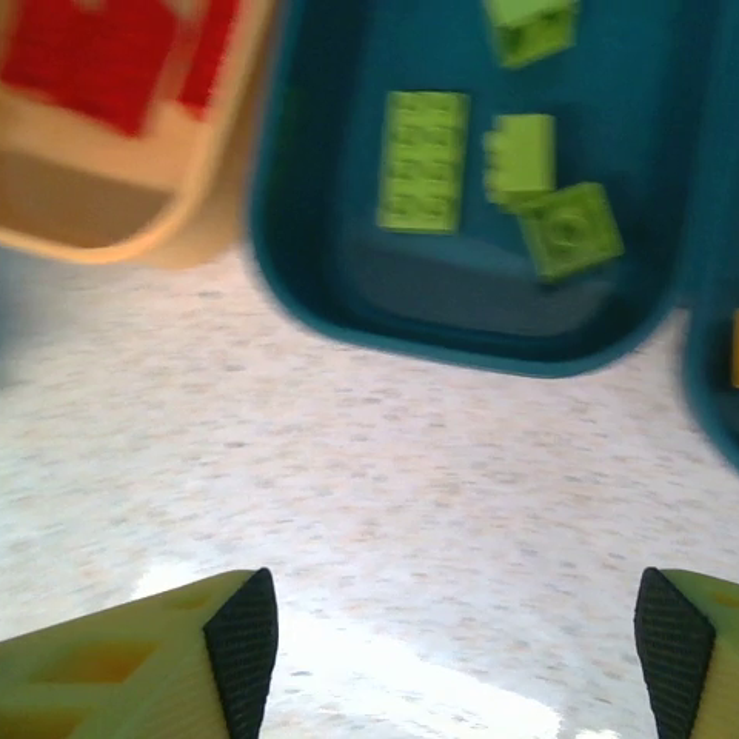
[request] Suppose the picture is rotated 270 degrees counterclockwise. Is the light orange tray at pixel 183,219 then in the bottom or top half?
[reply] Top.
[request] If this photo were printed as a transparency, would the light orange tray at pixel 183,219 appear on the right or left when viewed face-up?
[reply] Left.
